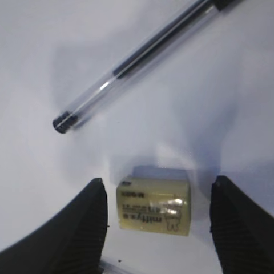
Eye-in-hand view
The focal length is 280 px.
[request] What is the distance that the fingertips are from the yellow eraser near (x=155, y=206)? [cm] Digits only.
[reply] 0.9
